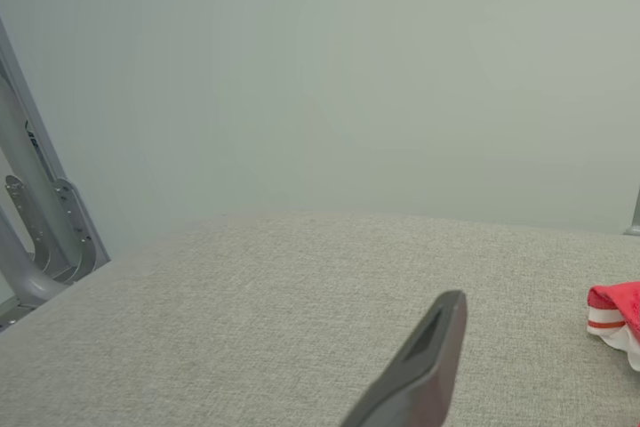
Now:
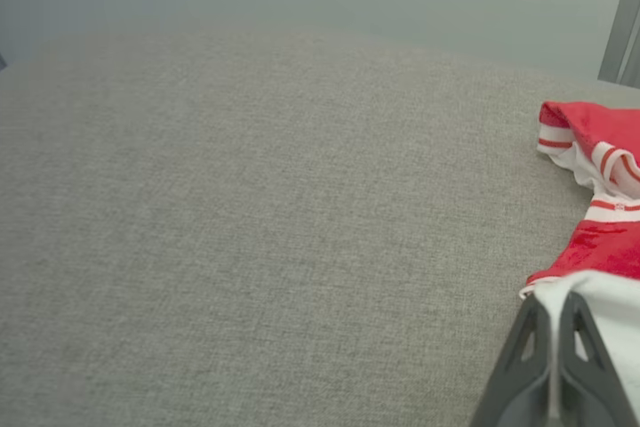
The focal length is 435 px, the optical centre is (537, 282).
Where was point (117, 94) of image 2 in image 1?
[189, 302]
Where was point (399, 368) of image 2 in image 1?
out of view
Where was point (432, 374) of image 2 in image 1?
out of view
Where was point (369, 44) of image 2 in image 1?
[421, 228]
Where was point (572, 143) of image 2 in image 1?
[624, 326]
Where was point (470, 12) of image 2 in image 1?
[510, 176]
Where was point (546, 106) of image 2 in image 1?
[594, 290]
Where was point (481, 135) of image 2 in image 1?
[529, 319]
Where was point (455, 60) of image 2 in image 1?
[500, 235]
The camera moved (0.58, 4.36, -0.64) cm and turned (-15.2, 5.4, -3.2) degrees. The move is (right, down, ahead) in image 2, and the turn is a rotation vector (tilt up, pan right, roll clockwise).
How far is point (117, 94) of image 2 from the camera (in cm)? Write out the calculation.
Match in image 1: (189, 302)
Lens distortion: too large to triangulate
Depth ≈ 25.2 cm
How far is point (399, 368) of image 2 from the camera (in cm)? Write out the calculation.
Match in image 1: out of view, so can't triangulate
Depth ≈ 17.4 cm
